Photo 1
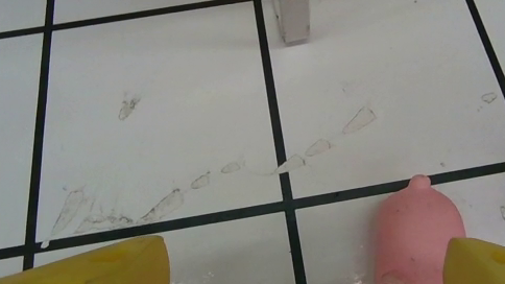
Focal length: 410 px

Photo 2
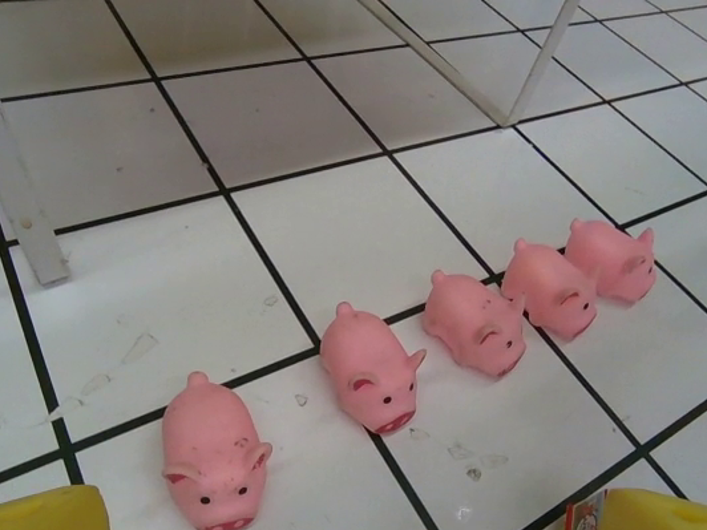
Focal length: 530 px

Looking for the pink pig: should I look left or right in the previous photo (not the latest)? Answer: right
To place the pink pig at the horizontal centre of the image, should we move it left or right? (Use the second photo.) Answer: right
